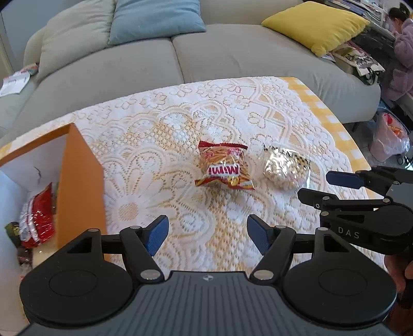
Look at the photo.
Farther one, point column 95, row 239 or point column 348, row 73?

point column 348, row 73

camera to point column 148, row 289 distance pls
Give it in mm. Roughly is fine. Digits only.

53

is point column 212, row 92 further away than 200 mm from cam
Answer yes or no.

yes

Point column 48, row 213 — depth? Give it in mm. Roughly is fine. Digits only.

213

